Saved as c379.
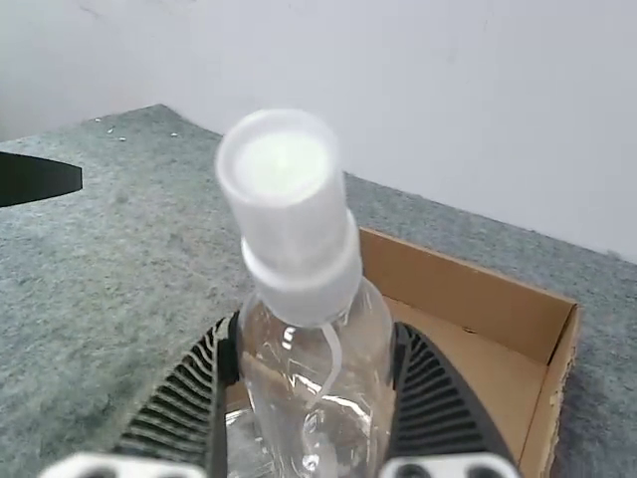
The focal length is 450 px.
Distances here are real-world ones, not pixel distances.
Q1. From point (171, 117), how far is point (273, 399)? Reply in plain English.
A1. That's roughly 65.2 centimetres.

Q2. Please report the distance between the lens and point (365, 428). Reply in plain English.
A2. It's about 12.4 centimetres away.

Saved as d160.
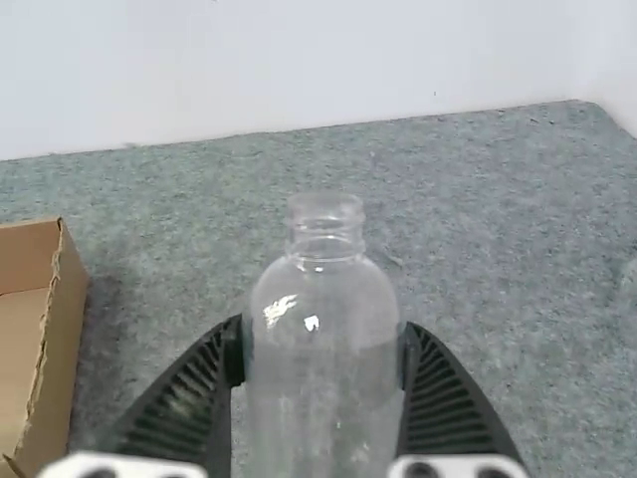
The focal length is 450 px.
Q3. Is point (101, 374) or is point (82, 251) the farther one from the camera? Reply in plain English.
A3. point (82, 251)

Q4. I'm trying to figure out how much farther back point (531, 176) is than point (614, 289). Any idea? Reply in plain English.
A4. Depth difference is 9.2 centimetres.

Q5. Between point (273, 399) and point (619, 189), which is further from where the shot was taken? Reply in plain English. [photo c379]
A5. The more distant is point (619, 189).

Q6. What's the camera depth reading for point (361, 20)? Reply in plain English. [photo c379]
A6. Point (361, 20) sits about 46.8 centimetres away.

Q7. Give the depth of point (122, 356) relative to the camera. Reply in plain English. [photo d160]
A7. Around 25.4 centimetres.

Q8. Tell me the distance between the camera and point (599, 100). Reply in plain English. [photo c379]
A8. Depth: 37.3 centimetres.

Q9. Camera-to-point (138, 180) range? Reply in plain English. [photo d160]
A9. 37.3 centimetres from the camera.

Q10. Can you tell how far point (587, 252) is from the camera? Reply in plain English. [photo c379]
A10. 41.8 centimetres, roughly.

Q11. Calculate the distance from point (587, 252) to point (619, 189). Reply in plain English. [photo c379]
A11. Just about 6.3 centimetres.

